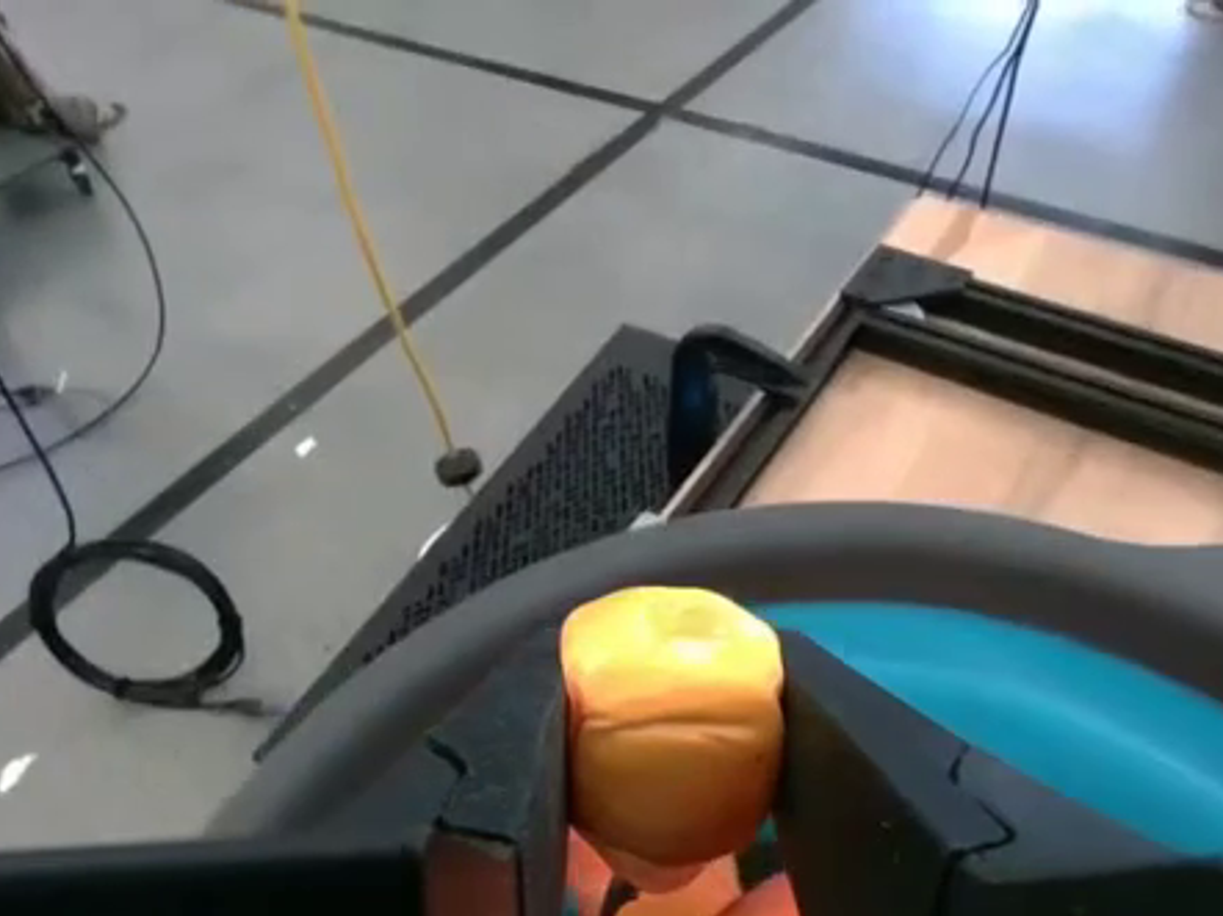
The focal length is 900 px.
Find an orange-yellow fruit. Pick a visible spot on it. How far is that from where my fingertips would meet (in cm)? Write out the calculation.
Where the fingertips would meet: pixel (668, 664), depth ≈ 11.0 cm
Orange-yellow fruit: pixel (668, 651), depth ≈ 9.5 cm
Forward = object depth − fingertip depth = 9.5 − 11.0 = -1.5 cm
Right of the fingertips ≈ -0.1 cm
Down from the fingertips ≈ -0.4 cm
Distance = √(forward² + right² + down²) = √((-1.5)² + (-0.1)² + (-0.4)²) = 1.6 cm
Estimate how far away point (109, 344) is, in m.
2.02
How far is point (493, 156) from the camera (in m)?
2.45
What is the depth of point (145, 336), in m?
2.02
